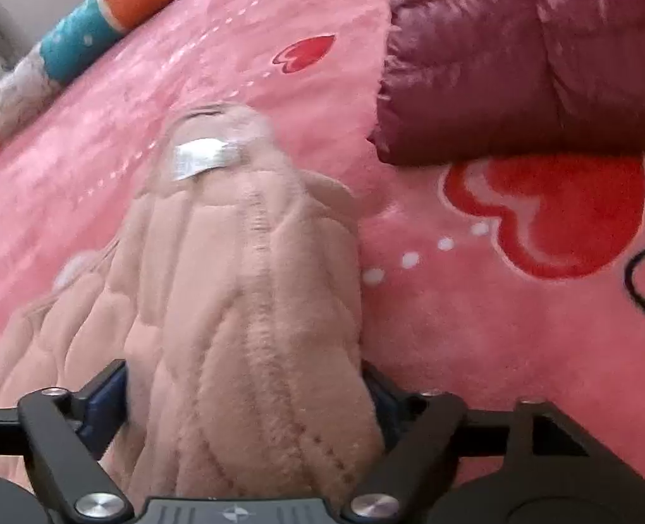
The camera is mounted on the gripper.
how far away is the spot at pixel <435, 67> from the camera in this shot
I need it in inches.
6.8 in.
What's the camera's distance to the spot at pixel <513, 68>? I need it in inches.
6.1 in.
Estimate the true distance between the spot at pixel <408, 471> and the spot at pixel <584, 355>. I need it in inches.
3.3 in.
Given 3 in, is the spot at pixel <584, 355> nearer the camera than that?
No.
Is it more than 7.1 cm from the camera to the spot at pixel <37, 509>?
No.
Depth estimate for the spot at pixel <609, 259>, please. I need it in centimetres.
13.4 cm.
